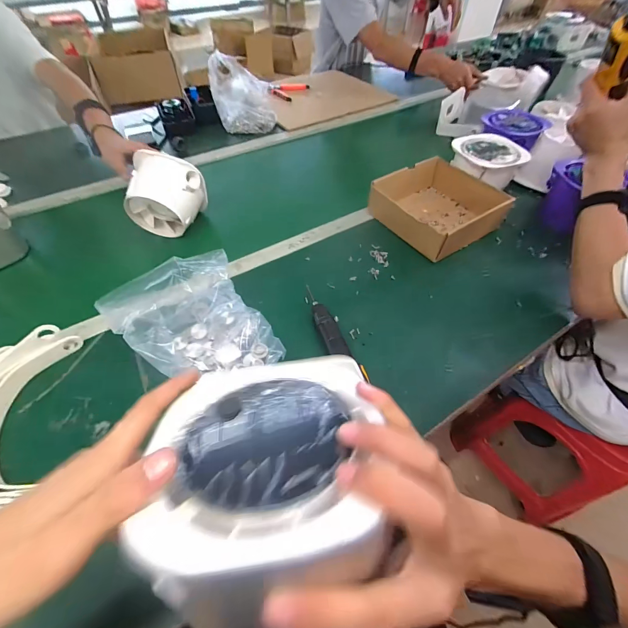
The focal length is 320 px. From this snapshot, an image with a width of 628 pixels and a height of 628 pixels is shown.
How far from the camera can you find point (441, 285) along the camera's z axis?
565mm

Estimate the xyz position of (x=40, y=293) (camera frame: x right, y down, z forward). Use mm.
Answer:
(-584, -43, 677)

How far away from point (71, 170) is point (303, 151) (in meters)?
0.696

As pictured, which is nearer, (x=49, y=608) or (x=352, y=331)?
(x=49, y=608)

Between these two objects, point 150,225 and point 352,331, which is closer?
point 352,331

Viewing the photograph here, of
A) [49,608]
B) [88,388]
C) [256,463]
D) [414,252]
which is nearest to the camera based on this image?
[256,463]

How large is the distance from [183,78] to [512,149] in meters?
1.946

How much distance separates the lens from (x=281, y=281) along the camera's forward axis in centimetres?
56.7

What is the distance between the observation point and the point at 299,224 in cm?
123.7

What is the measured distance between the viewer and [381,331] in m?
0.498

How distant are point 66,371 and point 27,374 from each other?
4.2 centimetres

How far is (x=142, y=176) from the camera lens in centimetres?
58.4

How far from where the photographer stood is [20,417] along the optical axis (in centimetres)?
42.3

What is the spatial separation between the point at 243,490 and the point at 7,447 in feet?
1.476

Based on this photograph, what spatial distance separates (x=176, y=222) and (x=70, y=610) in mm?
588

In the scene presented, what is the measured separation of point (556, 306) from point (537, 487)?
0.807 m

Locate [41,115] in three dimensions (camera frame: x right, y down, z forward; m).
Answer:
(-0.785, -0.572, 0.914)

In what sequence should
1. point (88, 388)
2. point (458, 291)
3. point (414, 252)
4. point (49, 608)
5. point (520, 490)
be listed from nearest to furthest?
point (49, 608), point (88, 388), point (458, 291), point (414, 252), point (520, 490)

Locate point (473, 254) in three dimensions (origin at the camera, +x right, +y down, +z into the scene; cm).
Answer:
(30.9, -11.5, 61.2)

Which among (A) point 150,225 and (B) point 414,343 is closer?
(B) point 414,343

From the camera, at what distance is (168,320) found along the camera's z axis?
476mm

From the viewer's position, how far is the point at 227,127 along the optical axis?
0.913 meters

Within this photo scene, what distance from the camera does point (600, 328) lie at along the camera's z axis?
556 mm
